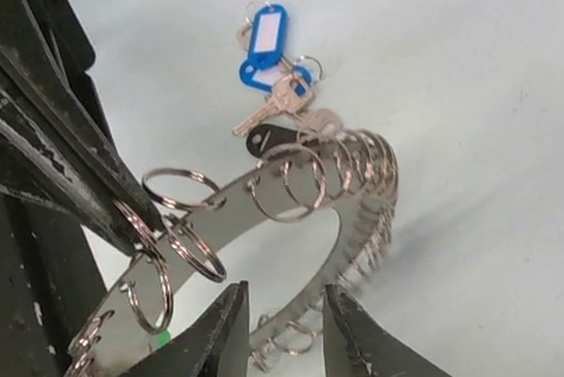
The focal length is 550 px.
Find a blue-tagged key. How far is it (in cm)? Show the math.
Pixel: (272, 20)
Edges: (251, 34), (284, 39)
Apparent span = √((284 − 251)² + (39 − 34)²) = 33 px
True span ≈ 2.2 cm
Distance from the camera = focal length × true span ÷ apparent span = 550 × 2.2 ÷ 33 = 36.7 cm
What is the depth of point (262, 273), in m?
0.299
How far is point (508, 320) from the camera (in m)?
0.262
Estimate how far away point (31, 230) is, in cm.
35.1
